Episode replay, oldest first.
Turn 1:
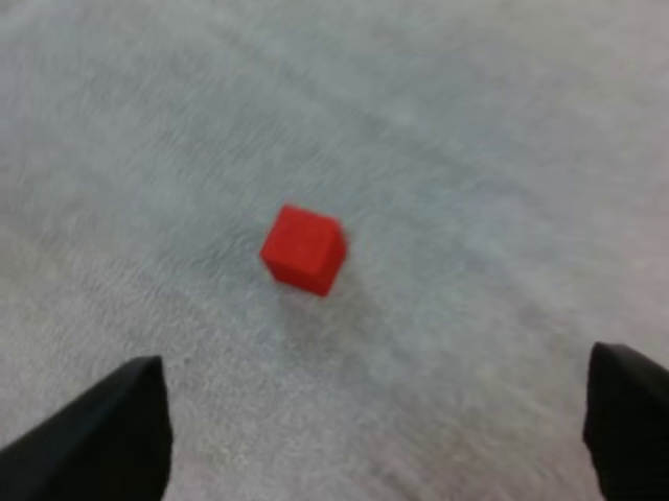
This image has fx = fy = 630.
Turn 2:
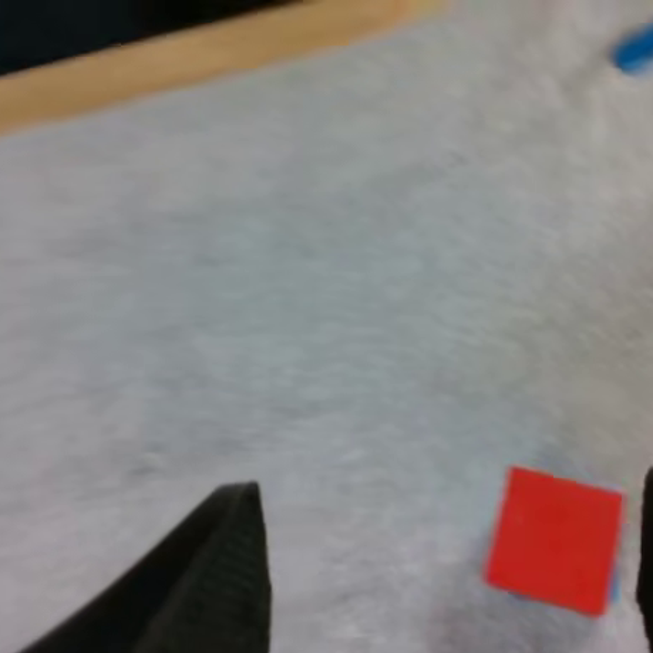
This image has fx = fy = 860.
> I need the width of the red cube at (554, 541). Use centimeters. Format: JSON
{"value_cm": 3.9}
